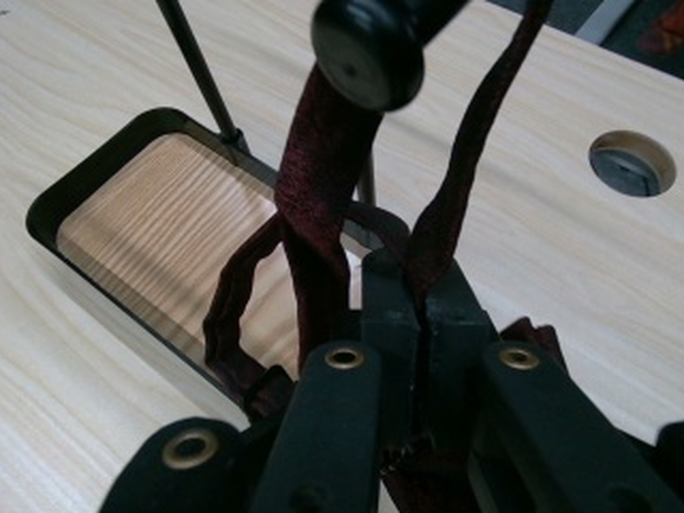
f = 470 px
1. How much more distant than the point at (317, 405) is the point at (7, 195)?
1) 22.0 cm
2) 7.2 cm
3) 12.6 cm
1)
2. am i right that the point at (605, 381) is further from camera than the point at (154, 73)
1) Yes
2) No
2)
3. What's the 3D distance the point at (605, 381) to the point at (7, 195)?
1) 55.0 cm
2) 34.1 cm
2)
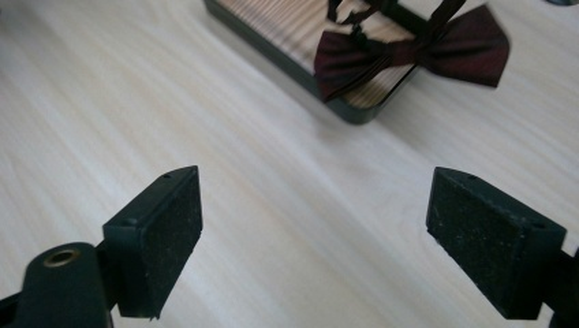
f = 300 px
4. How much more distant than the point at (324, 135) is the point at (23, 41)?
1) 13.3 cm
2) 4.6 cm
3) 2.7 cm
4) 7.8 cm
2)
5. What's the 3D distance the point at (456, 38) to the point at (444, 315)?
1) 100.0 cm
2) 18.0 cm
3) 56.4 cm
4) 31.8 cm
2)
